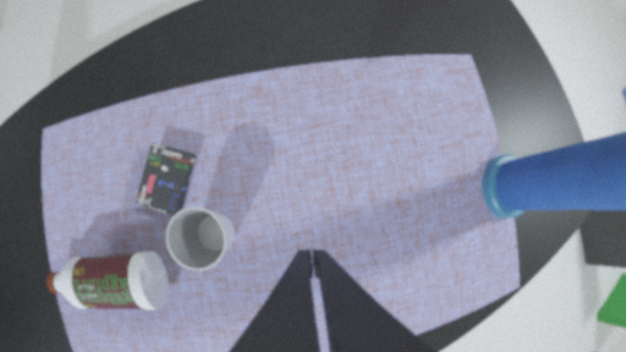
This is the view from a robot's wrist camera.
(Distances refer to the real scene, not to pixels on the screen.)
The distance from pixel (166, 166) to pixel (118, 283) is 14 centimetres.
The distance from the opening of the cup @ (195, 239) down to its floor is 7 centimetres.
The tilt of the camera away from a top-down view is 9 degrees.
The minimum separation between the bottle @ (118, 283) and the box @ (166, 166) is 5 centimetres.
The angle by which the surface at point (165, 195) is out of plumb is 90 degrees.
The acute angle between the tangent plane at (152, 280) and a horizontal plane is 90 degrees.
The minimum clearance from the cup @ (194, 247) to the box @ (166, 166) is 2 centimetres.
